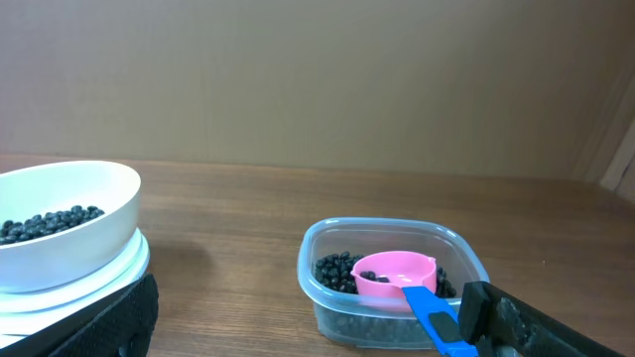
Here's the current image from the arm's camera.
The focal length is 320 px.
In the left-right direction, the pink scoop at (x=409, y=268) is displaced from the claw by nine centimetres right.
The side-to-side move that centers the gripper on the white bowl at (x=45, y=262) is twenty-two centimetres left.
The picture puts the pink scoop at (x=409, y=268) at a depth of thirty-two centimetres.
